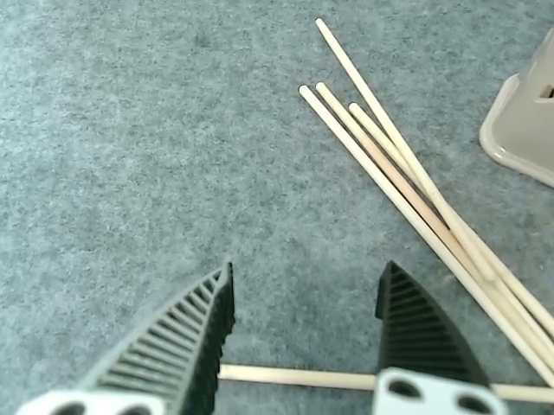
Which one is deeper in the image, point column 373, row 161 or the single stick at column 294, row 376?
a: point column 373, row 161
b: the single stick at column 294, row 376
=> a
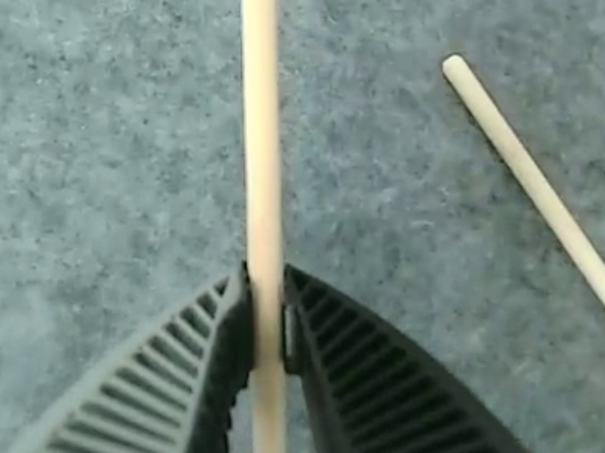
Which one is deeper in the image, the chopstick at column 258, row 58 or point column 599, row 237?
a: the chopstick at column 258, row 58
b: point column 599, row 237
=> b
